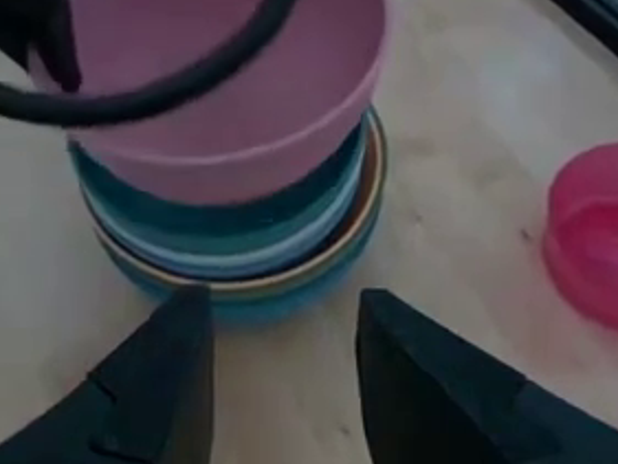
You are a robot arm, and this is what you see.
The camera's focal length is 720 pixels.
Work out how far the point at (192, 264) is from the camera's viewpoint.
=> 340 mm
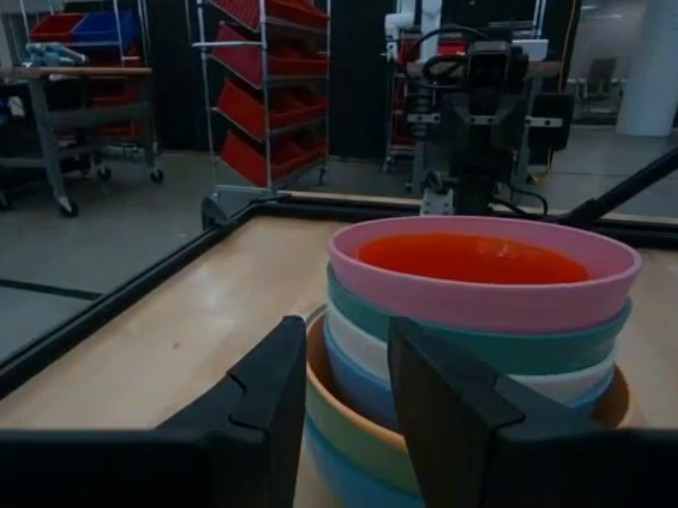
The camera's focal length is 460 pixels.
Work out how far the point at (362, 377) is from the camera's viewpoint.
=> 212 mm
